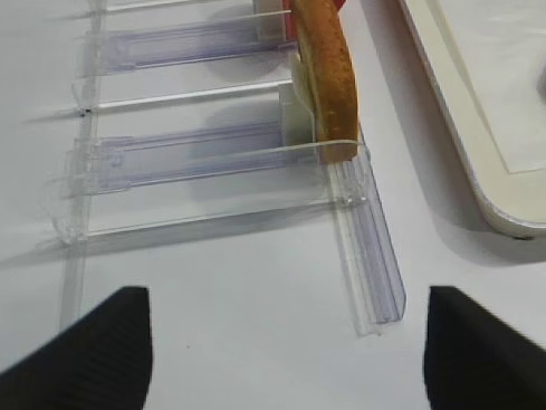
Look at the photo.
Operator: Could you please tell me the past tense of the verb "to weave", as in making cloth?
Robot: Wove.
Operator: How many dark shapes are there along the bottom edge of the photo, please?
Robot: Two dark shapes.
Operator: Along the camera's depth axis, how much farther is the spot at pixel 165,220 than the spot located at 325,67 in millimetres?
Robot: 63 mm
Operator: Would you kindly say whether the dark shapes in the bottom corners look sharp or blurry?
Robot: They look rather blurry.
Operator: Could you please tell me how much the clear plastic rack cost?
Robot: Can't tell from the photo.
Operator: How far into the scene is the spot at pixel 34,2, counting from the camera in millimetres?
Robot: 461 mm
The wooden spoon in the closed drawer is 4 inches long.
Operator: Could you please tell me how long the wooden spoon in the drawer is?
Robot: The wooden spoon is 4 inches long.
